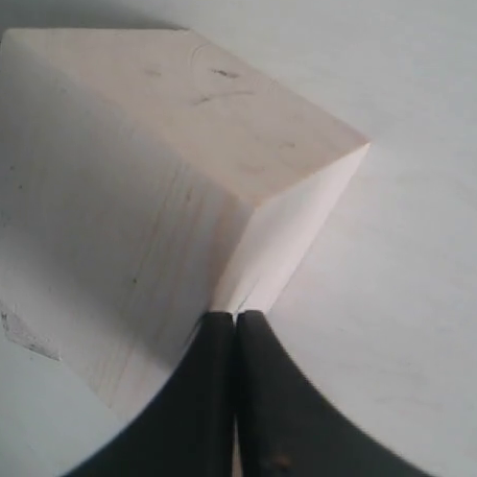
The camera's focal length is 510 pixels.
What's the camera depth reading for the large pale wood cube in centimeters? 11.1 centimeters
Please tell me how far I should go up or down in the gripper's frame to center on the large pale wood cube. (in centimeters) 3.9 centimeters up
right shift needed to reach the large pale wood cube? no
